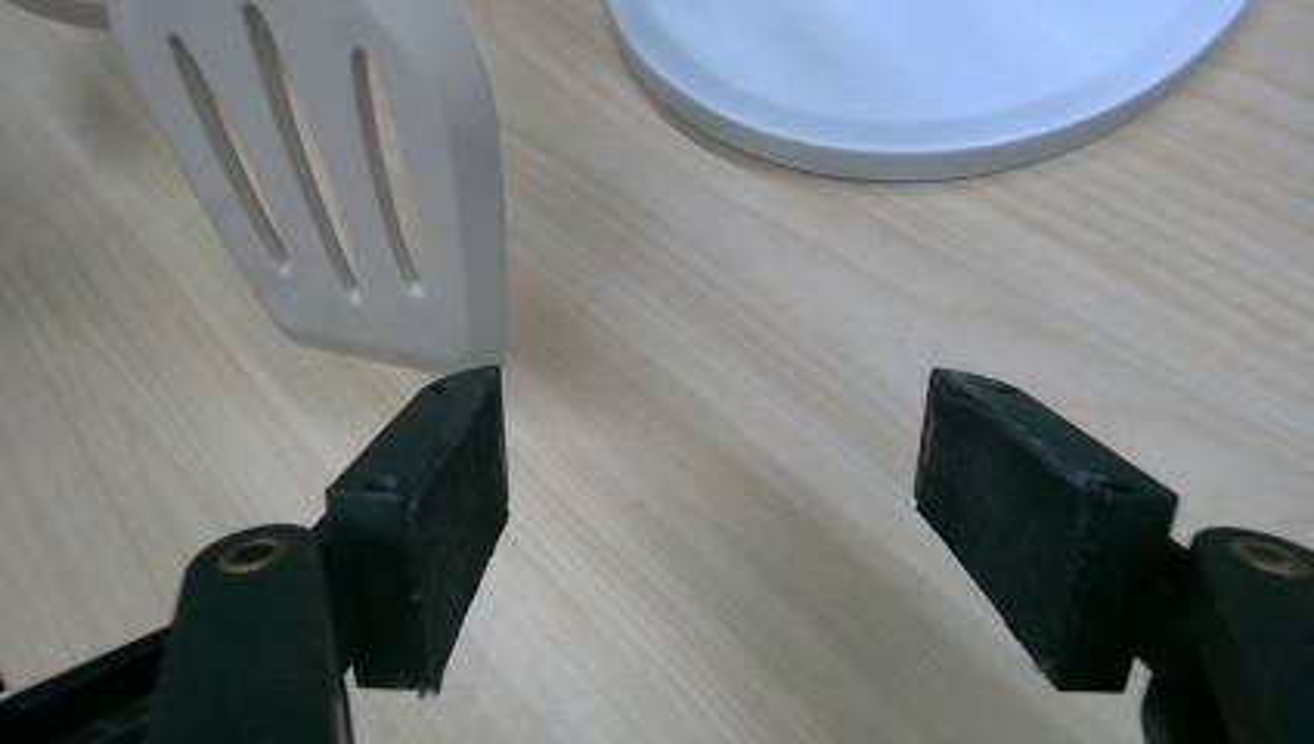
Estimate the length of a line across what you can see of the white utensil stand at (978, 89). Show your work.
Real span ≈ 14.9 cm
Opposite edges: (652, 89), (1169, 89)
Span in pixels = 1169 - 652 = 517 px
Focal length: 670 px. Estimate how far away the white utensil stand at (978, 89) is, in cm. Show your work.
Depth = focal length * real span / span in pixels = 670 * 14.9 / 517 = 19.3 cm
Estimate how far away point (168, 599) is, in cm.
19.4
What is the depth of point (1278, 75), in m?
0.188
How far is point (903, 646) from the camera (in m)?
0.156
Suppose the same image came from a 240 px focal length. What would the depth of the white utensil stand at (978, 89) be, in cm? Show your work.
Depth = focal length * real span / span in pixels = 240 * 14.9 / 517 = 6.9 cm
